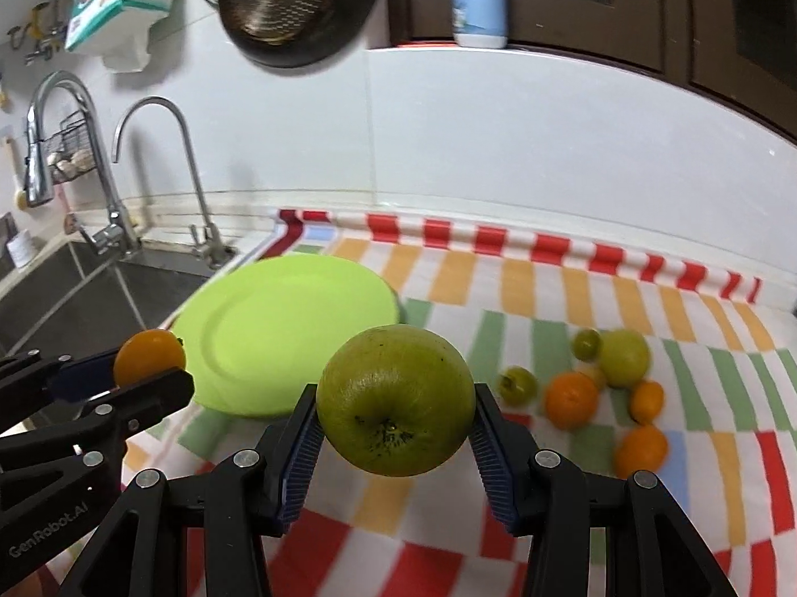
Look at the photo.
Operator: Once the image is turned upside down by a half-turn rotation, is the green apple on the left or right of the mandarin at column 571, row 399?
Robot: right
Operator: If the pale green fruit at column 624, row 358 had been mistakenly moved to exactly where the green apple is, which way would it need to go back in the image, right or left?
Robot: right
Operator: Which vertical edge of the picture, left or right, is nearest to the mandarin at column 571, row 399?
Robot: right
